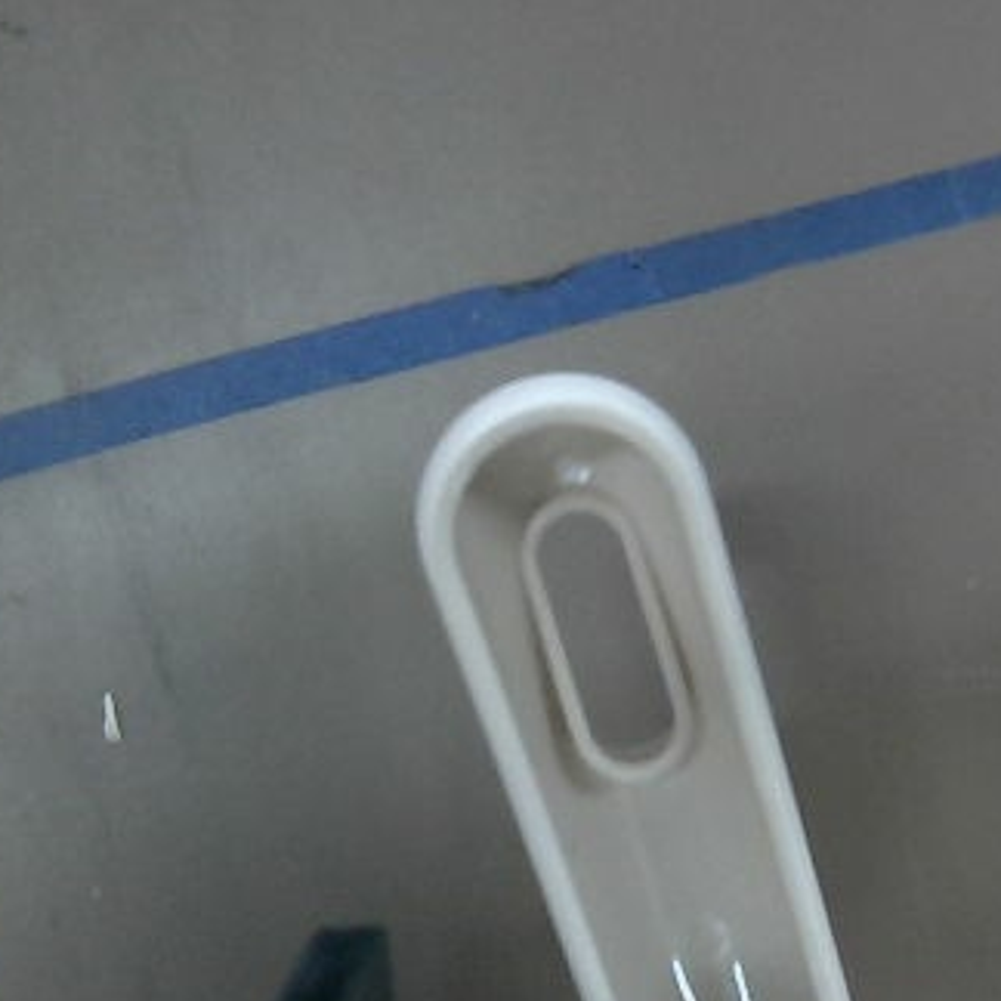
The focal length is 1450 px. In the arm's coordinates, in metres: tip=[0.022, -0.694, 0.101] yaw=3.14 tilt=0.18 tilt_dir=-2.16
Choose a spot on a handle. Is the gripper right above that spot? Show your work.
Handle: at (644, 773)
Spot straight below the gripper: (745, 780)
Error right in the picture ≈ -0.017 m
Error up in the picture ≈ 0.001 m
Picture right, in the arm's axes = (cos(yaw), sin(yaw)) = (cos(3.14), sin(3.14)) = (-1.000, 0.002)
Picture up, in the arm's axes = (-sin(yaw), cos(yaw)) = (-0.002, -1.000)
Move = error right · picture right + error up · picture up = -0.017 · (-1.000, 0.002) + 0.001 · (-0.002, -1.000) = (0.017, -0.001) m
Goal = tip + move = (0.022, -0.694) + (0.017, -0.001) = (0.039, -0.695) m
Length of the move = √(0.017² + (-0.001)²) = 0.017 m
Lined up (within 0.02 m)? 0.017 < 0.02, so yes
